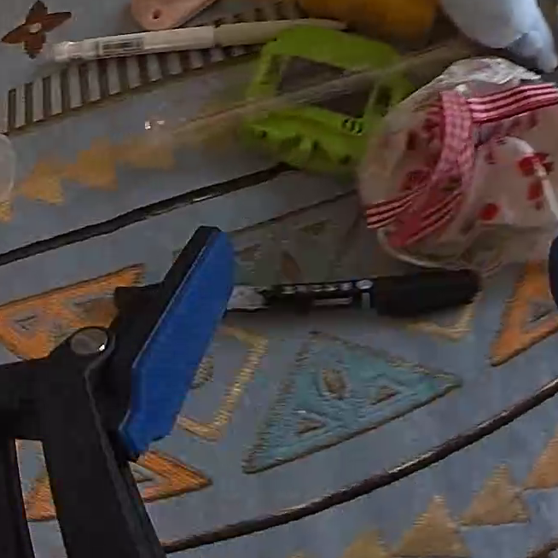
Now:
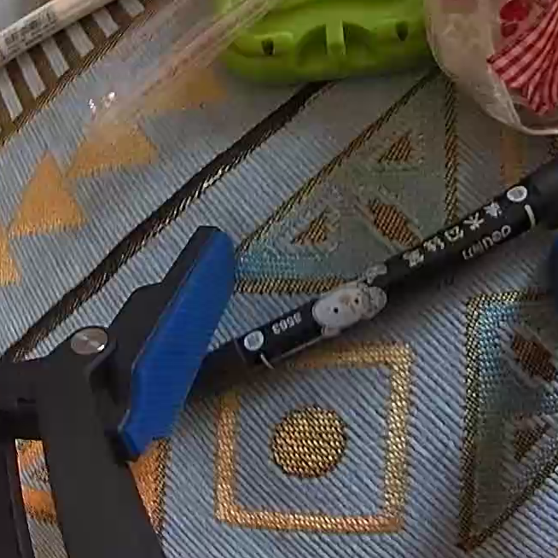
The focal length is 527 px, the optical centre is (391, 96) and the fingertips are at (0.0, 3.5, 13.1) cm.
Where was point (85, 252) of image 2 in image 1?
[109, 207]
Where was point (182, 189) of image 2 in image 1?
[182, 196]
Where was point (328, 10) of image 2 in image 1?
[308, 128]
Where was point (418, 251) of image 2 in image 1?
[292, 287]
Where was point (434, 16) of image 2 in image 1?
[364, 161]
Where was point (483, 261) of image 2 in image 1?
[332, 313]
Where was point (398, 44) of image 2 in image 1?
[342, 165]
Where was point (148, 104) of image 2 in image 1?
[181, 137]
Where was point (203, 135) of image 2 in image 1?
[207, 168]
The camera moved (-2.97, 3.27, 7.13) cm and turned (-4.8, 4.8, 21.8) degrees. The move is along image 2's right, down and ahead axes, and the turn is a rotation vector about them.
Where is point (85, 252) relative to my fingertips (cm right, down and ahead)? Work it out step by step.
Same point in image 1: (109, 207)
Lens distortion: too large to triangulate
Estimated depth ≈ 11.6 cm
Right of the camera ≈ -8.0 cm
Down from the camera ≈ 4.0 cm
Offset = (right, down, depth) − fingertips = (-8.0, 4.0, 11.6) − (0.0, 3.5, 13.1) = (-8.0, 0.5, -1.5) cm
Would the fingertips close on that exact spot? no
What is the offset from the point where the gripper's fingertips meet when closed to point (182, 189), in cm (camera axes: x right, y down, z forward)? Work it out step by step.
Same point in image 1: (182, 196)
Lens distortion: too large to triangulate
Estimated depth ≈ 12.6 cm
Right of the camera ≈ -5.4 cm
Down from the camera ≈ 2.4 cm
Offset = (right, down, depth) − fingertips = (-5.4, 2.4, 12.6) − (0.0, 3.5, 13.1) = (-5.4, -1.1, -0.5) cm
Would the fingertips close on that exact spot? no
